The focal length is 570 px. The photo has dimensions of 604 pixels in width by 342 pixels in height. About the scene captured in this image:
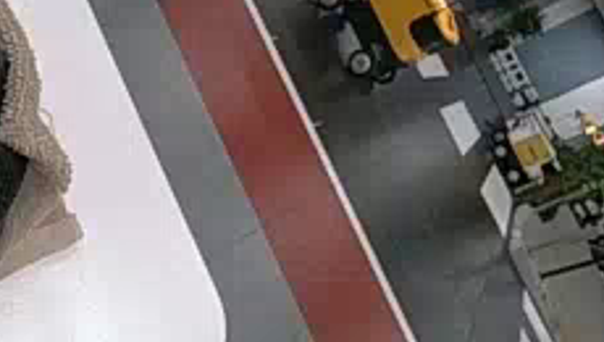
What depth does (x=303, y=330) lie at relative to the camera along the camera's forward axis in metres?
2.11

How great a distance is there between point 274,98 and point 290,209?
0.63m

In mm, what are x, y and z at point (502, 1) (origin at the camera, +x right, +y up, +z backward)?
(4664, 4015, -13926)

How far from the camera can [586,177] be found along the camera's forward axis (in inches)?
317.27

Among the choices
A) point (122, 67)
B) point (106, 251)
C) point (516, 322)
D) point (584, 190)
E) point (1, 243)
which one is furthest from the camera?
point (584, 190)

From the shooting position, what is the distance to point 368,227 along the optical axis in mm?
3121

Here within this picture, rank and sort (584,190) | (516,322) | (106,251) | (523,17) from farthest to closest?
(523,17) → (584,190) → (516,322) → (106,251)

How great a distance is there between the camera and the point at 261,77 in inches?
107.13

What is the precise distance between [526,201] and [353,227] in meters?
5.90

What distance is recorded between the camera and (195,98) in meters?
2.10

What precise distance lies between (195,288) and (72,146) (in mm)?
131

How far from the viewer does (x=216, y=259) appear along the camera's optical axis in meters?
1.81

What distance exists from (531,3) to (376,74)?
11356 mm

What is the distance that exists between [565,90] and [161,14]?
1400.0 centimetres

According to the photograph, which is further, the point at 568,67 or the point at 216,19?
the point at 568,67

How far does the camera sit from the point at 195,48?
89.15 inches

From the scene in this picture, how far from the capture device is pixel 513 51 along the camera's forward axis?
14447mm

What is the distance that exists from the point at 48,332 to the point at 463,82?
362.84 inches

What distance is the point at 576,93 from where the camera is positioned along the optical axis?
562.97 inches

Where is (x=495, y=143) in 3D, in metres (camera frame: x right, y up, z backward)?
(2.761, 0.422, -8.757)

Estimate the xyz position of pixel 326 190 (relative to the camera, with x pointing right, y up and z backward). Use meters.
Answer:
(0.110, -0.092, -2.854)

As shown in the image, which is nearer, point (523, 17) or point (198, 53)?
point (198, 53)
